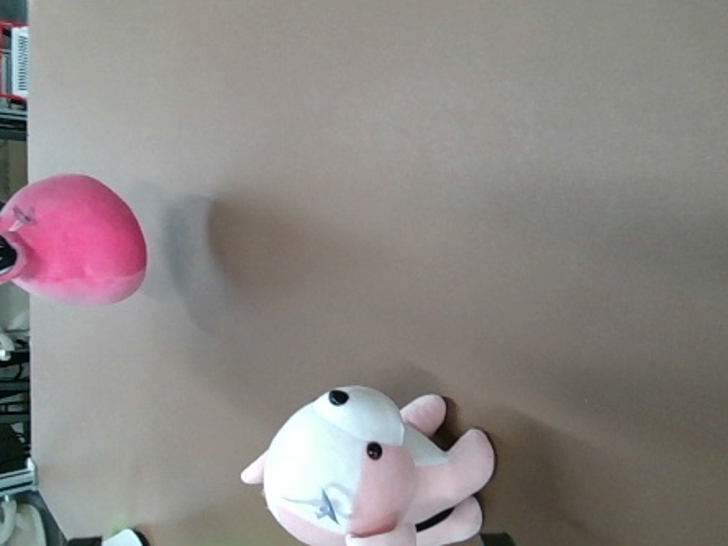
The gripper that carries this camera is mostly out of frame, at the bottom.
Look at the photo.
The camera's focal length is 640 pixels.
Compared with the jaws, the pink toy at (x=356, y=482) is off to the right.
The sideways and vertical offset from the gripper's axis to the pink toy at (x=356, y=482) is 0.027 m right and 0.073 m down.
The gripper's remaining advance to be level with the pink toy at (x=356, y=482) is 0.227 m.
